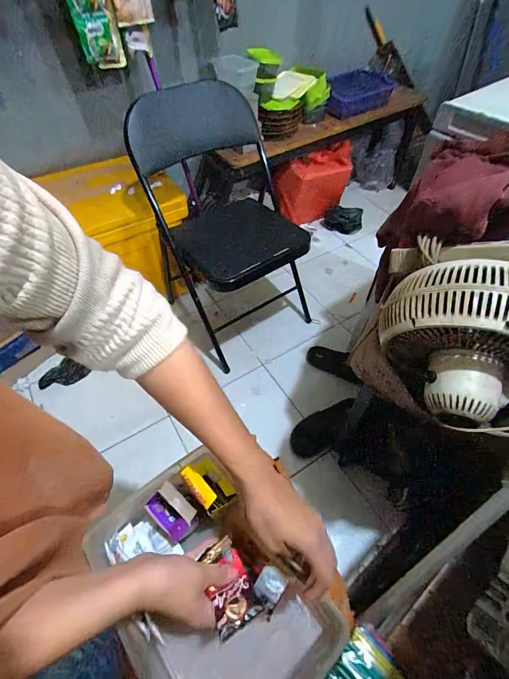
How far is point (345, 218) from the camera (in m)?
1.731
